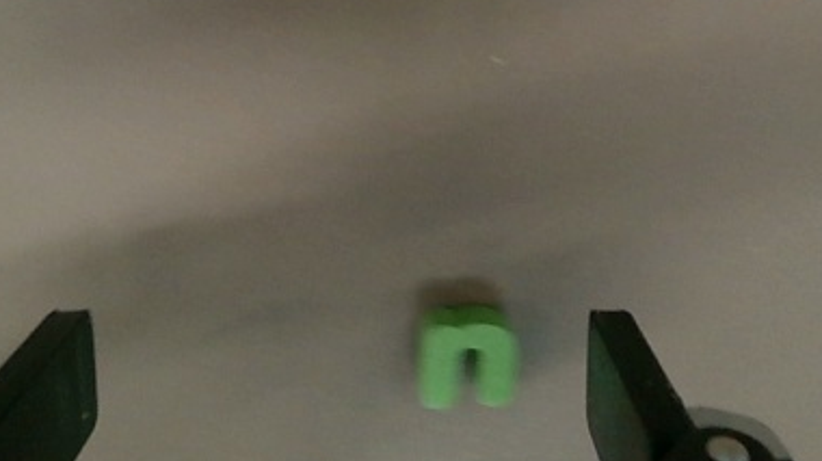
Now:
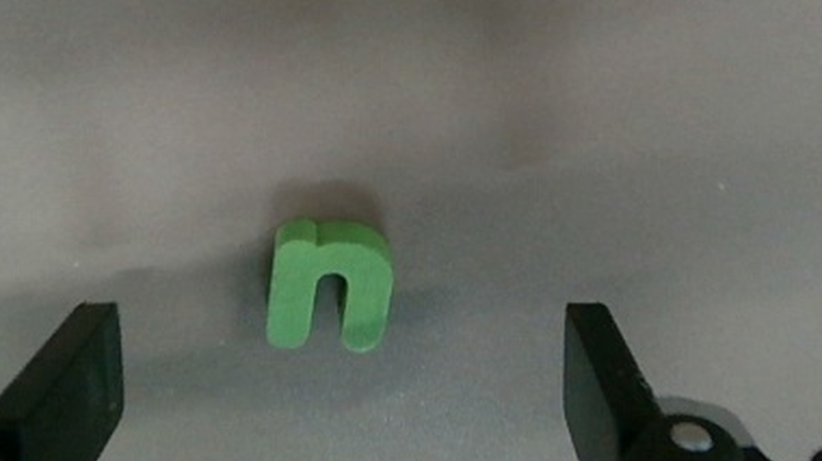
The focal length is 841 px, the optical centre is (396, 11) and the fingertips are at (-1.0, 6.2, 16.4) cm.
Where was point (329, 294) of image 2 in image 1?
[463, 362]
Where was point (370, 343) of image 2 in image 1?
[500, 399]
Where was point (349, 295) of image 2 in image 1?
[481, 363]
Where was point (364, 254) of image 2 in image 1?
[493, 331]
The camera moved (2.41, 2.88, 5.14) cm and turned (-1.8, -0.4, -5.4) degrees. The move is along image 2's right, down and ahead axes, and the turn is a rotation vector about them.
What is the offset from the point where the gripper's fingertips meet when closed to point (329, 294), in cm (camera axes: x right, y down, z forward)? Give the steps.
Same point in image 1: (463, 362)
Lens distortion: small
Corrected for the turn = (463, 362) rotated by (1.8, 0.4, 5.4) degrees = (436, 336)
Disparity in x = 436 - 329 = 107 px
Pixels from centre = 436 - 396 = 40 px
Depth = (focal length * move right - pixels from centre * move ahead) / disparity = (841 * 2.41 - 40 * 5.14) / 107 = (2026.81 - 205.6) / 107 = 1821.21 / 107 = 17.0 cm
Right of the camera = (x - centre x) * depth / focal length = (329 - 396) * 17.0 / 841 = -1.4 cm
Down from the camera = (y - centre y) * depth / focal length = (294 - 11) * 17.0 / 841 = 5.7 cm
From the fingertips = (right, down, depth) - fingertips = (-1.4, 5.7, 17.0) - (-1.0, 6.2, 16.4) = (-0.4, -0.5, 0.6) cm
Between the fingers? maybe
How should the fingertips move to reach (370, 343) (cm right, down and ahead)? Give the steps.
Same point in image 1: (500, 399)
Lens distortion: small
Corrected for the turn = (500, 399) rotated by (1.8, 0.4, 5.4) degrees = (469, 376)
Disparity in x = 469 - 370 = 99 px
Pixels from centre = 469 - 396 = 73 px
Depth = (focal length * move right - pixels from centre * move ahead) / disparity = (841 * 2.41 - 73 * 5.14) / 99 = (2026.81 - 375.22) / 99 = 1651.59 / 99 = 16.7 cm
Right of the camera = (x - centre x) * depth / focal length = (370 - 396) * 16.7 / 841 = -0.5 cm
Down from the camera = (y - centre y) * depth / focal length = (343 - 11) * 16.7 / 841 = 6.6 cm
From the fingertips = (right, down, depth) - fingertips = (-0.5, 6.6, 16.7) - (-1.0, 6.2, 16.4) = (0.5, 0.4, 0.3) cm
Between the fingers? yes
